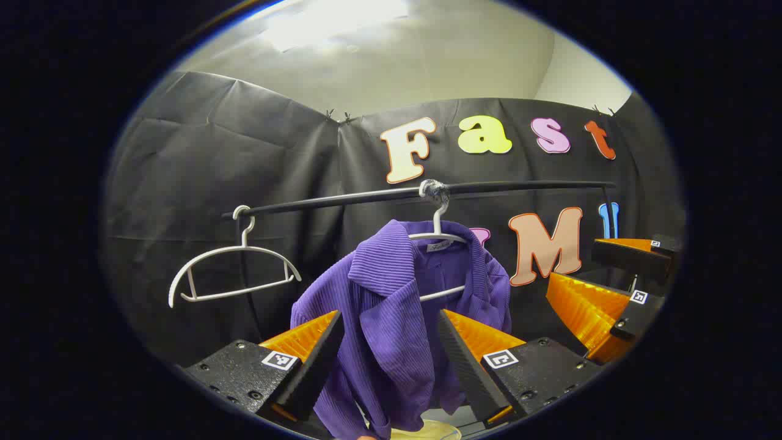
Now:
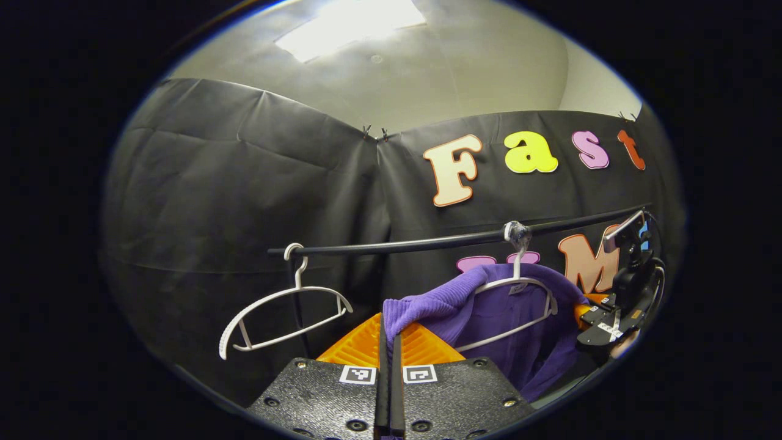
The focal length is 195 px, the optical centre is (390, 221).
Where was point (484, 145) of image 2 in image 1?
[439, 127]
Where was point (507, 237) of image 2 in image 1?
[421, 193]
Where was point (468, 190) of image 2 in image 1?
[419, 168]
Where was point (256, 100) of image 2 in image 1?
[228, 88]
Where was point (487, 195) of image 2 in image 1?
[438, 172]
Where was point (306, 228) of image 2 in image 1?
[262, 200]
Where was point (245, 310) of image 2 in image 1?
[192, 261]
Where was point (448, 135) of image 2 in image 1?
[406, 119]
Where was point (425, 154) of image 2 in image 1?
[382, 135]
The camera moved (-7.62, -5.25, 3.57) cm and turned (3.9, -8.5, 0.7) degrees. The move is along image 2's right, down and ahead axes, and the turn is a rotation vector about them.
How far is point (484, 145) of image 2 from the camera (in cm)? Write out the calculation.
Same point in image 1: (439, 127)
Lens distortion: too large to triangulate
Depth ~ 67.7 cm
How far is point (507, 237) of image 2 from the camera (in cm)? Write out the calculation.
Same point in image 1: (421, 193)
Lens distortion: too large to triangulate
Depth ~ 22.3 cm
